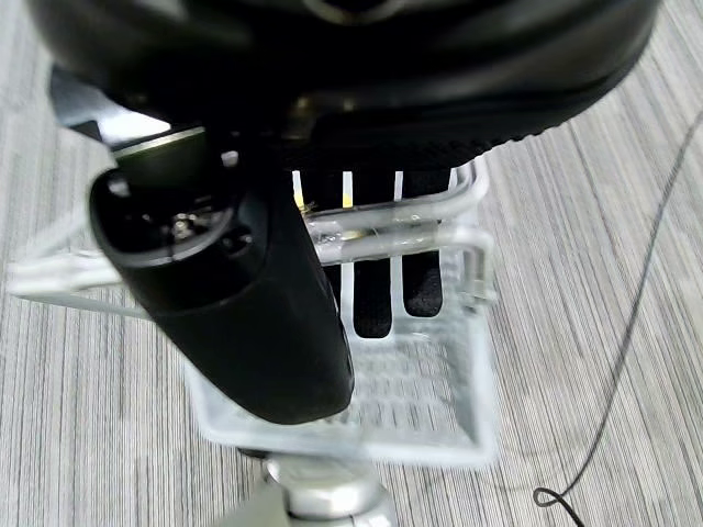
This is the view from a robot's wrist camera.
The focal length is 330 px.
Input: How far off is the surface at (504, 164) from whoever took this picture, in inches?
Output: 29.3 in
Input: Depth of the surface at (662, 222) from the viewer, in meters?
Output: 0.725 m
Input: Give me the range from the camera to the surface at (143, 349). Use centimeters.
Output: 60.7 cm
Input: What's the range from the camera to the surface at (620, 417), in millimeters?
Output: 616 mm
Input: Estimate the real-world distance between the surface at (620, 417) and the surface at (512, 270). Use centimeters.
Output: 33.2 cm
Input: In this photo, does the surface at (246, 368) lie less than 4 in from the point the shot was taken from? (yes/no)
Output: yes
